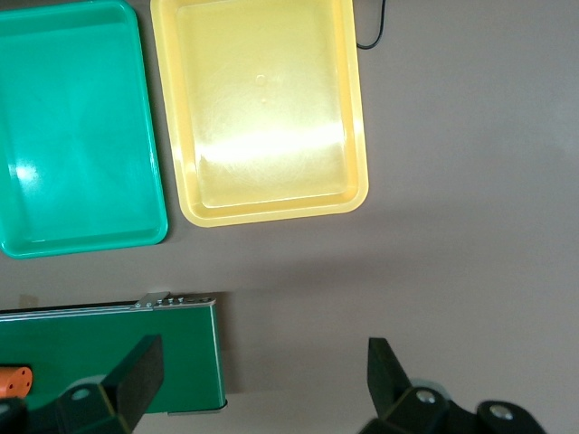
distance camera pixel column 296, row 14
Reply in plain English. From the lens, pixel column 296, row 14 is about 482 millimeters away.
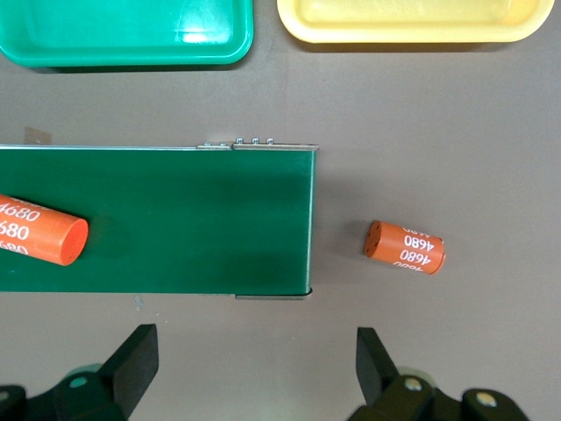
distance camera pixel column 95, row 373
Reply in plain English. From the lens, pixel column 95, row 373 is about 113 millimeters away.
